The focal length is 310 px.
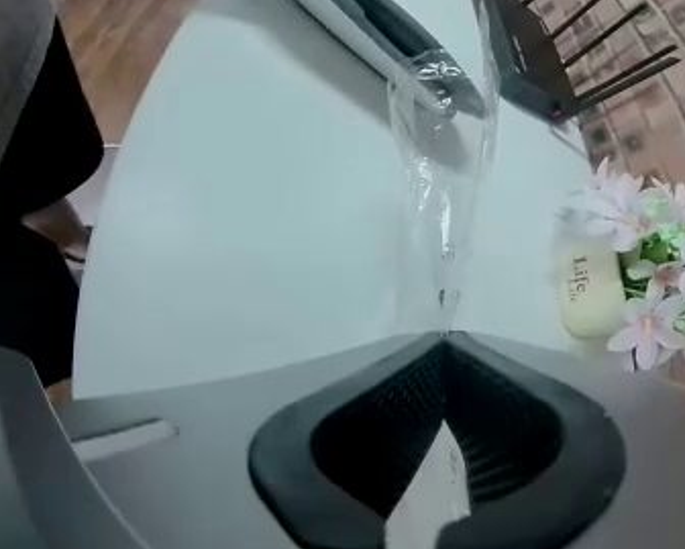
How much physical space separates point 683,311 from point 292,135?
0.332m

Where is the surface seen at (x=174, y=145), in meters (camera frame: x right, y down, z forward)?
(-0.114, -0.075, 0.190)

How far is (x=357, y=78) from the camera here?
245 mm

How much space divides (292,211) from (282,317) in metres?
0.069

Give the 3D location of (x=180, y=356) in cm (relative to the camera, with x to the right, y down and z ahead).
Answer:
(-9.2, 4.8, 18.2)

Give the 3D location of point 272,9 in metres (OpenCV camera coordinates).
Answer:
(-0.083, -0.229, 0.221)

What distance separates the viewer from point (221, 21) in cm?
20.4

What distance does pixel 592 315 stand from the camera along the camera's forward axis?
0.839 ft

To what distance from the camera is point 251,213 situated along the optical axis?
0.670 ft

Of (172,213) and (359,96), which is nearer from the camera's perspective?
(172,213)

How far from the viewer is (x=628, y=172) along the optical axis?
32.7 centimetres

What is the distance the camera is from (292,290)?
20.8 centimetres

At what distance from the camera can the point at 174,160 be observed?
0.190m

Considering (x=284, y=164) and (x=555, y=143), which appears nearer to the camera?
(x=284, y=164)

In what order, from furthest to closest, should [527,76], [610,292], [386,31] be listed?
[527,76] → [610,292] → [386,31]

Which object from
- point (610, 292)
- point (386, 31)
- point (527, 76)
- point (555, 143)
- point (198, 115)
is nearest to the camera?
point (386, 31)

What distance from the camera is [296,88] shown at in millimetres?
223

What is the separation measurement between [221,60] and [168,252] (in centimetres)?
14.6

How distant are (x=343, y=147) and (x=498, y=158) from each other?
0.191 metres

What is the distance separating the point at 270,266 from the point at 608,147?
0.545 meters

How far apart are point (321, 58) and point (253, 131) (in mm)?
100

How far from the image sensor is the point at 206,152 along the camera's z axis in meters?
0.197
